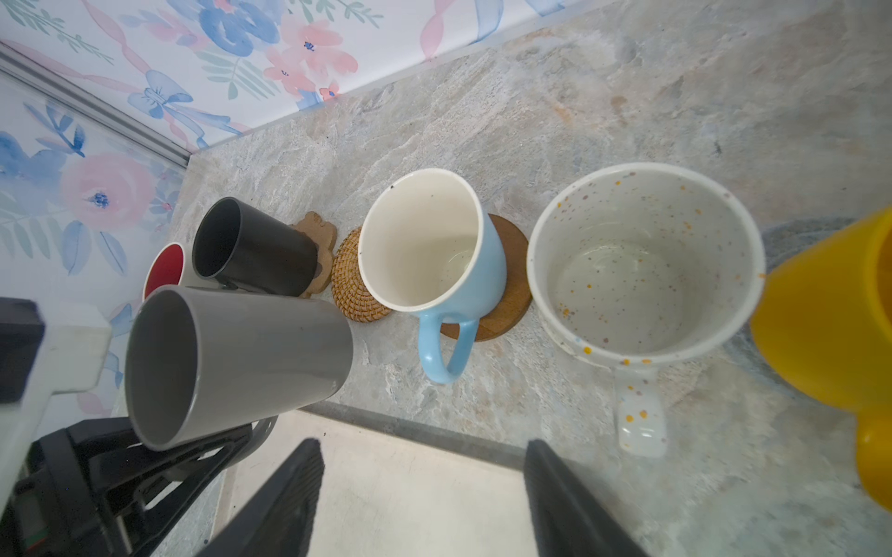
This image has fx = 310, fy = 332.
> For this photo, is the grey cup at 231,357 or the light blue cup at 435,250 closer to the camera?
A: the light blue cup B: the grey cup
B: the grey cup
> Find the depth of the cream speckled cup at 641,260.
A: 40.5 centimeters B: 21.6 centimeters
B: 21.6 centimeters
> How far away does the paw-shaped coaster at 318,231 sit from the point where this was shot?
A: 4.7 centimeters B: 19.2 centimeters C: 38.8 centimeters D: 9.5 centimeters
C: 38.8 centimeters
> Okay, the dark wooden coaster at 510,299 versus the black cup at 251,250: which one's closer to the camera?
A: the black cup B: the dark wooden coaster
B: the dark wooden coaster
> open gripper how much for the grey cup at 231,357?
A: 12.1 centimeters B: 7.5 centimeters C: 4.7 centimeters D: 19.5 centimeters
B: 7.5 centimeters
